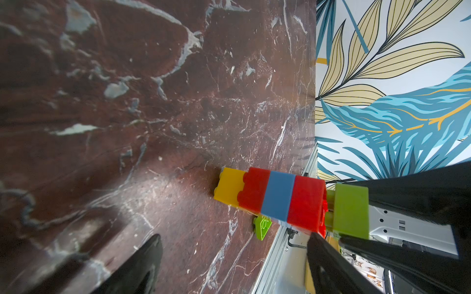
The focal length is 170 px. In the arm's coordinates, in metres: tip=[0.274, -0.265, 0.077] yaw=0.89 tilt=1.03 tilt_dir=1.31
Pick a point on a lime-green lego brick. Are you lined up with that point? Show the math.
Lime-green lego brick: pixel (350, 205)
Spot straight below the gripper: (169, 210)
Offset right in the picture ≈ 0.059 m
Offset up in the picture ≈ 0.011 m
Picture right, in the arm's axes = (cos(yaw), sin(yaw)) = (cos(0.89), sin(0.89)) = (0.629, 0.777)
Picture up, in the arm's axes = (-sin(yaw), cos(yaw)) = (-0.777, 0.629)
Move = offset right * picture right + offset up * picture up = 0.059 * (0.629, 0.777) + 0.011 * (-0.777, 0.629) = (0.029, 0.053) m
New position = tip + move = (0.274, -0.265) + (0.029, 0.053) = (0.303, -0.212) m
Distance to move = sqrt(0.029^2 + 0.053^2) = 0.060 m
Lined up (within 0.02 m)? 0.060 >= 0.02, so no
